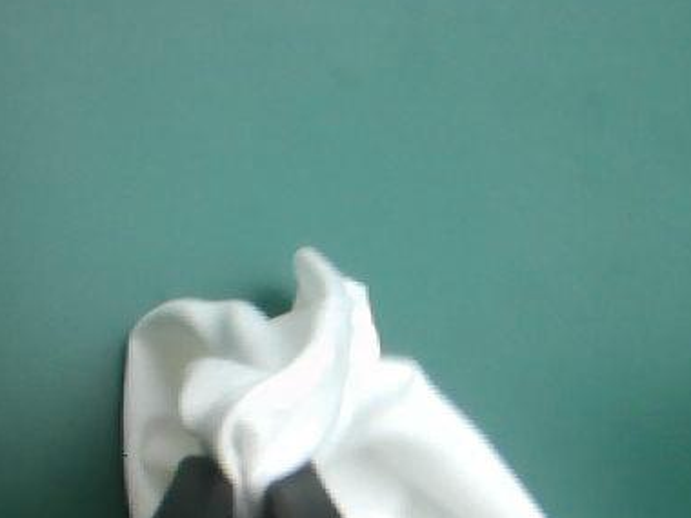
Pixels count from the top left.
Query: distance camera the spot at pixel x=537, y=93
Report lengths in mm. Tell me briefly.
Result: Looks like 336mm.
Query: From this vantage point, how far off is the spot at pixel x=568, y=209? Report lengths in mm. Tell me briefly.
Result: That's 325mm.
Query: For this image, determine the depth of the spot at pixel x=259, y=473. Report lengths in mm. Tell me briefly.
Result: About 108mm from the camera.
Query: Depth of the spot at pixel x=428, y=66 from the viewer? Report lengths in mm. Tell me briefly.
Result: 322mm, roughly.
